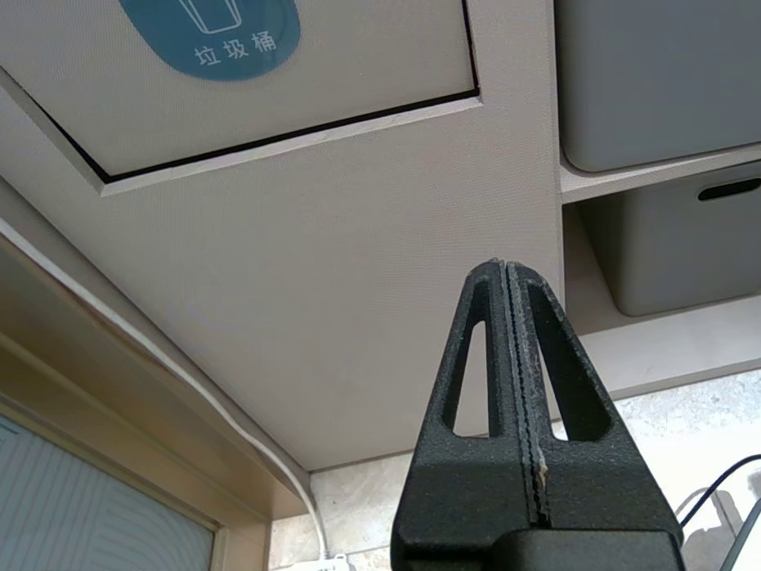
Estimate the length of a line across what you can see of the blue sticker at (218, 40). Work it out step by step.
Actual span ≈ 8.9 cm
Edges: (145, 40), (297, 40)
Span in the image = 297 - 145 = 152 px
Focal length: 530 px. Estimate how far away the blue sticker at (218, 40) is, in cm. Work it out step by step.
Depth = focal length * actual span / span in the image = 530 * 8.9 / 152 = 31.0 cm
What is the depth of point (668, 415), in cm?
78.9
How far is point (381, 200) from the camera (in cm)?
42.6
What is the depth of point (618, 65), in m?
0.391
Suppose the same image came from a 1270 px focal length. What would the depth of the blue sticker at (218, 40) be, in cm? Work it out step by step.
Depth = focal length * actual span / span in the image = 1270 * 8.9 / 152 = 74.4 cm
